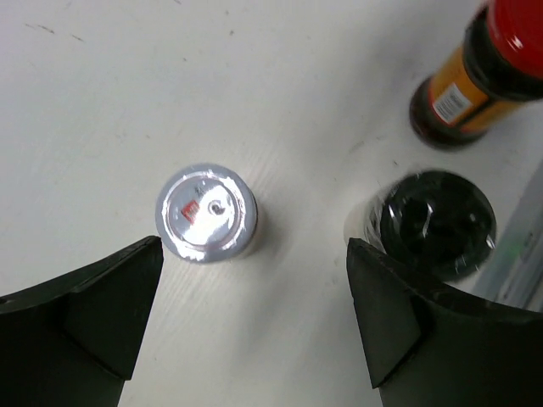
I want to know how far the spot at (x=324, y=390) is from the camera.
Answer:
approx. 10.7in
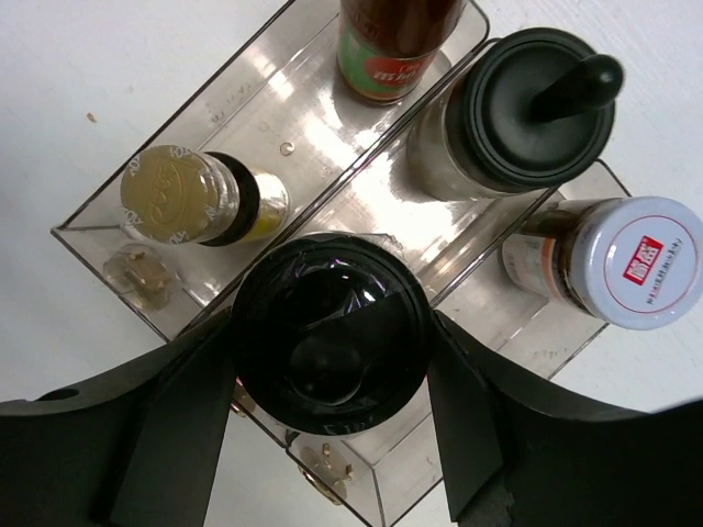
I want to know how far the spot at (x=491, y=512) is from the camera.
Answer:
approx. 3.1in
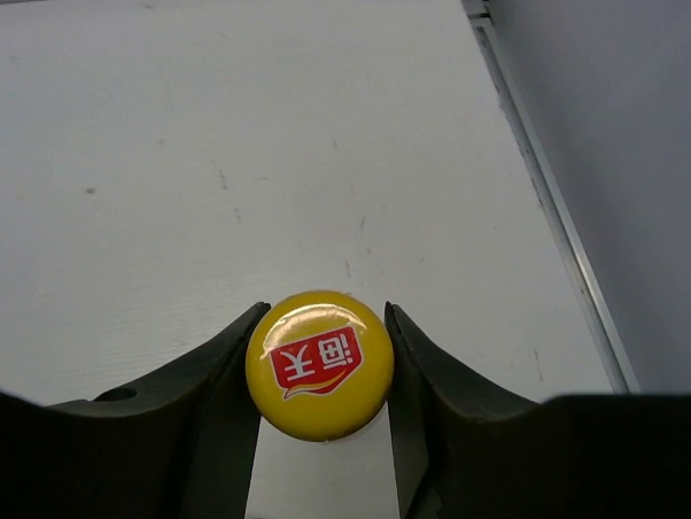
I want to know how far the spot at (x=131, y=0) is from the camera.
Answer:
approx. 17.7in
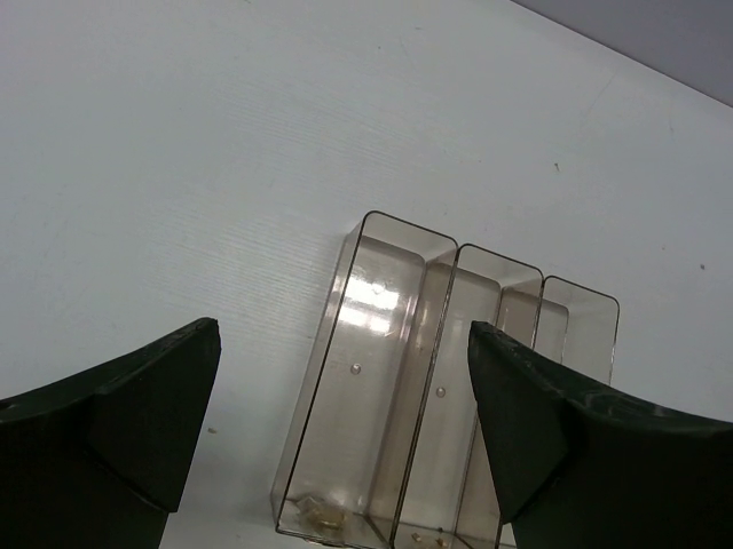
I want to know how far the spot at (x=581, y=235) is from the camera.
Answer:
approx. 17.9in
